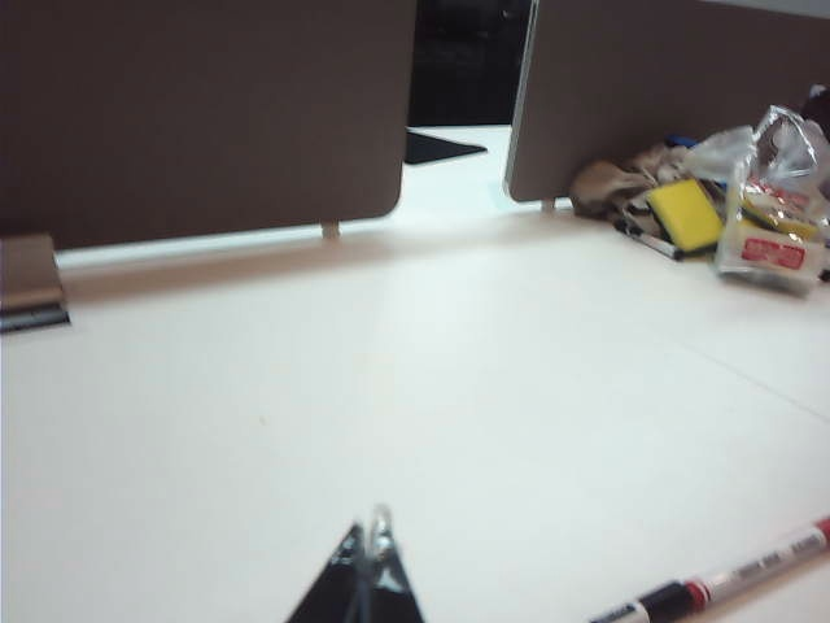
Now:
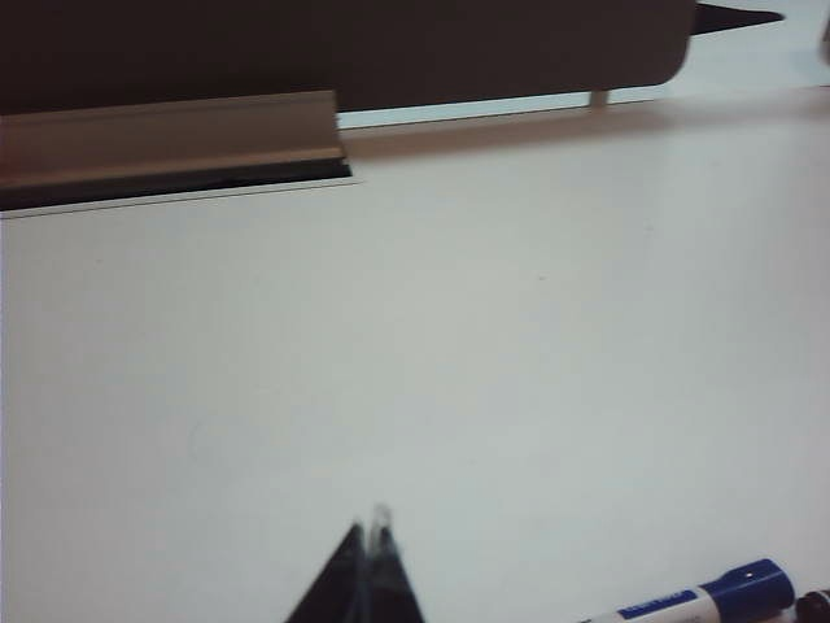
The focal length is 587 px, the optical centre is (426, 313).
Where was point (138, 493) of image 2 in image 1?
out of view
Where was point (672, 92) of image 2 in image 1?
[396, 222]
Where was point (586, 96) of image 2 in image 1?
[318, 228]
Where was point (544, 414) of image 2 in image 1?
[260, 574]
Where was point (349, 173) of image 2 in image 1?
[68, 320]
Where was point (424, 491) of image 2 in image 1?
out of view
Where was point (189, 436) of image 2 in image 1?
out of view
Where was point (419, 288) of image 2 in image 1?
[140, 452]
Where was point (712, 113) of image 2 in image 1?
[425, 242]
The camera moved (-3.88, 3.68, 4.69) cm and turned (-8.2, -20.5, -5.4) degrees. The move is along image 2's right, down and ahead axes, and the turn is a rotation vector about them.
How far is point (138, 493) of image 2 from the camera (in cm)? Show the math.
Match in image 1: out of view, so can't triangulate
Depth ~ 26.0 cm
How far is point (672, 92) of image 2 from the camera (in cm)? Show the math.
Match in image 1: (396, 222)
Lens distortion: small
With the camera's turn undone = (396, 222) rotated by (8.2, 20.5, 5.4) degrees = (629, 133)
Shift in x = 629 - 672 = -43 px
Pixels from centre = 629 - 426 = 203 px
Depth = (focal length * move right - pixels from centre * move ahead) / shift = (587 * (-3.88) - 203 * 4.69) / (-43) = (-2277.56 - 952.07) / (-43) = -3229.63 / (-43) = 75.1 cm
